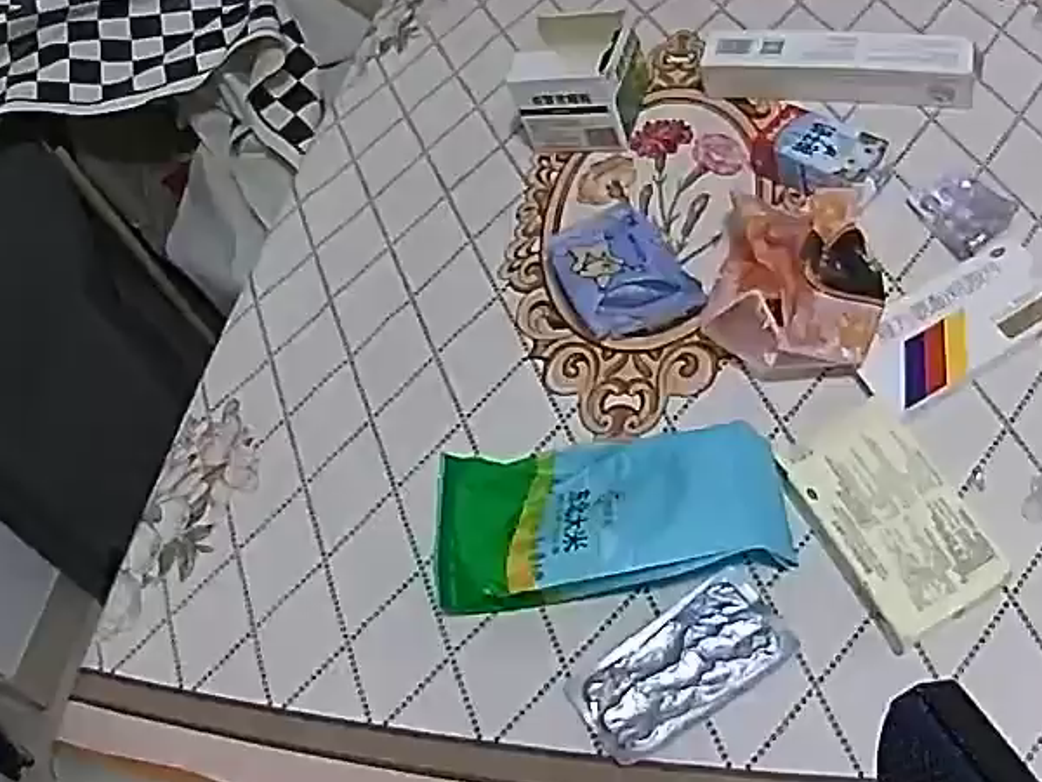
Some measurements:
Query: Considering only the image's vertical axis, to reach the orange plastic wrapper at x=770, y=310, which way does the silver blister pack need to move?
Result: Up.
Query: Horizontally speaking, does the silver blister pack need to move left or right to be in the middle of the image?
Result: Left.
